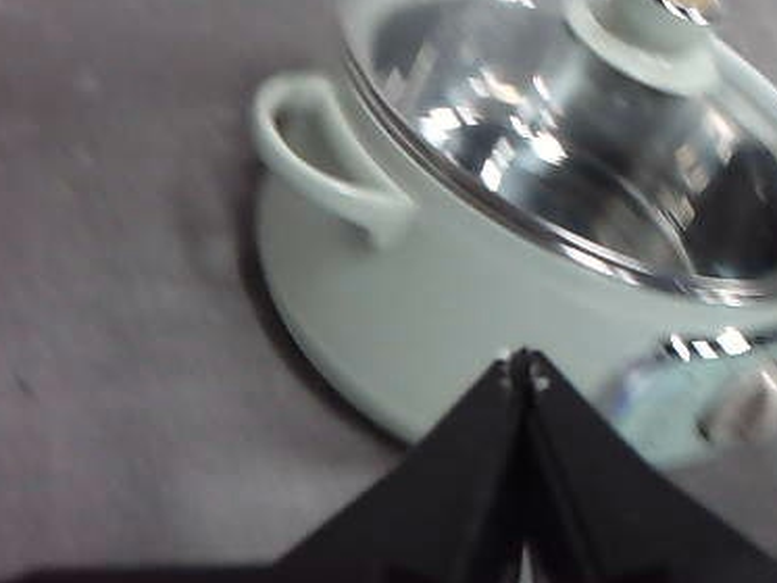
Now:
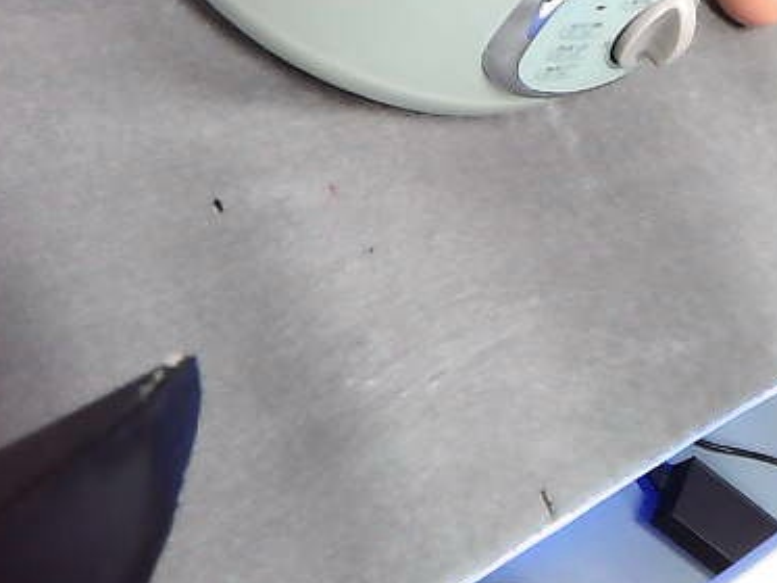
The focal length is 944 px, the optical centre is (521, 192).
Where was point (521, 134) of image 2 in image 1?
hidden
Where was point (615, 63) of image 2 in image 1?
[706, 441]
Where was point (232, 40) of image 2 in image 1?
[335, 413]
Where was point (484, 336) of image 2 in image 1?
out of view
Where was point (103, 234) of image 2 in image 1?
out of view
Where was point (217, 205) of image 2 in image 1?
hidden
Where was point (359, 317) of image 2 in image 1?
out of view
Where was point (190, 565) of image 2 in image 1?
out of view
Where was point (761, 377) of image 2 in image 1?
out of view
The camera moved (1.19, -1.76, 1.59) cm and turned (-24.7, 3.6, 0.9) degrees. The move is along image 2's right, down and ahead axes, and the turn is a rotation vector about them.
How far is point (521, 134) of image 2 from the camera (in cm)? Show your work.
Match in image 1: hidden, so can't triangulate
Depth by eye: about 41.6 cm
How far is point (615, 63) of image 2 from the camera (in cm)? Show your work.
Match in image 1: (706, 441)
Lens distortion: small
Without the rotation = (706, 441) rotated by (24.7, -3.6, -0.9) degrees = (642, 24)
Disparity in y = 24 - 63 = -39 px
Pixels from centre = 24 - 192 = -168 px
Depth = (focal length * move down - pixels from centre * move ahead) / disparity = (944 * (-1.76) - (-168) * 1.59) / (-39) = (-1661.44 - (-267.12)) / (-39) = -1394.32 / (-39) = 35.8 cm
